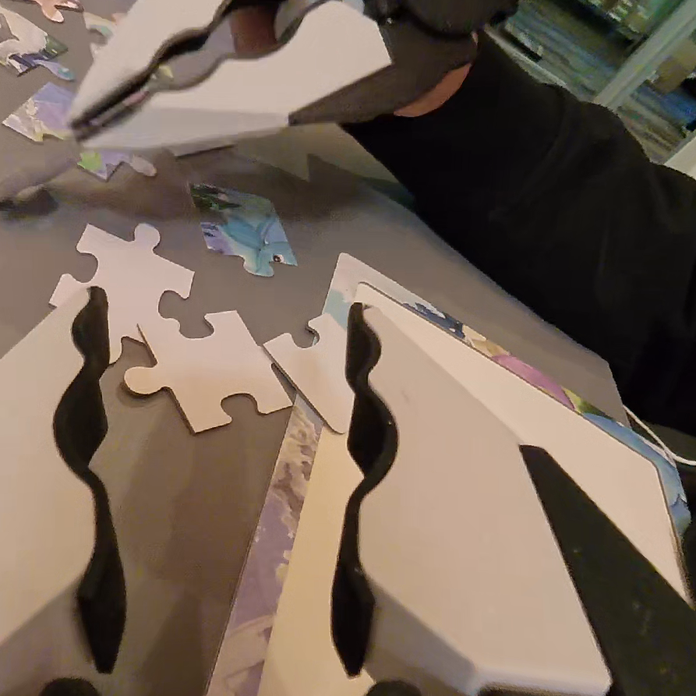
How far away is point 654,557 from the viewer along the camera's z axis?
0.30 metres

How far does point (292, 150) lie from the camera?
1.174 ft

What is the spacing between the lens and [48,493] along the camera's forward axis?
7.6 cm

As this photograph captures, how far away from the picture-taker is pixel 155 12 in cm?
17.5

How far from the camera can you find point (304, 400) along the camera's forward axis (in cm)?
23.8

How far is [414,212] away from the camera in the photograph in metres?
0.40
